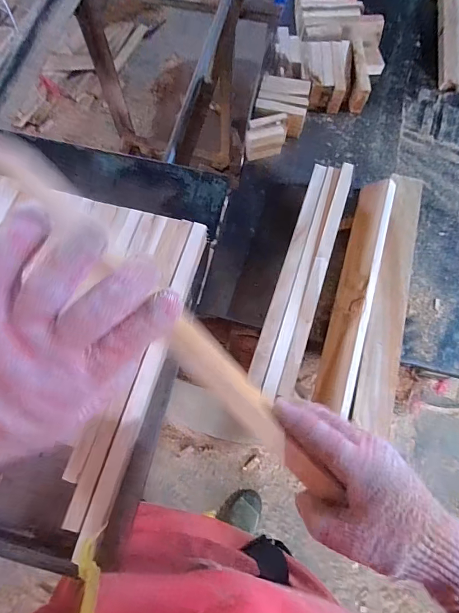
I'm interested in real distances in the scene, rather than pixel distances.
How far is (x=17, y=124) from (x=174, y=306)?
1.81 metres

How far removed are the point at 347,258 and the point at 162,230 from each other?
28.0 centimetres

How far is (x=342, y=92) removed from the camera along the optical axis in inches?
25.31

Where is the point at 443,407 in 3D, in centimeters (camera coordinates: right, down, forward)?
(79.9, 37.7, 137.5)

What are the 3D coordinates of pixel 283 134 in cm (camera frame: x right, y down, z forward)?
(8.9, -28.2, 60.5)

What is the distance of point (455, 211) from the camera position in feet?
2.04

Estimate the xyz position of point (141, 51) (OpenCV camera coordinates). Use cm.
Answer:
(-46.4, -134.8, 195.1)

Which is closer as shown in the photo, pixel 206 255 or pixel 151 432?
pixel 151 432

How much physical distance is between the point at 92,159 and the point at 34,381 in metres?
0.52

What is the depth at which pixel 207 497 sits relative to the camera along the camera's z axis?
1.24 m

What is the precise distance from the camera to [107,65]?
121.7 cm

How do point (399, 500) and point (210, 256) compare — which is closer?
point (399, 500)

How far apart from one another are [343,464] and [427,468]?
4.303 ft

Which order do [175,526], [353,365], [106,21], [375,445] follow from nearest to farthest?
[375,445]
[353,365]
[175,526]
[106,21]

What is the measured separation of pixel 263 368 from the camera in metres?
0.48

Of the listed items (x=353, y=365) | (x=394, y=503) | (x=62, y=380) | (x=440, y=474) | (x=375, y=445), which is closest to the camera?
(x=62, y=380)

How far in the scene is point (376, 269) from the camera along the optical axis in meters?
0.53

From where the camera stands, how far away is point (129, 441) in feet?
1.46

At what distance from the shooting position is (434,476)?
4.318 feet

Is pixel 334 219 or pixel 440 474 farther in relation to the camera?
pixel 440 474

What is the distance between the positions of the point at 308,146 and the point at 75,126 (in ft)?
5.13

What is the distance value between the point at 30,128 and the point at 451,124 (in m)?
1.75

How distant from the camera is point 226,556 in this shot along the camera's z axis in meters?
0.59
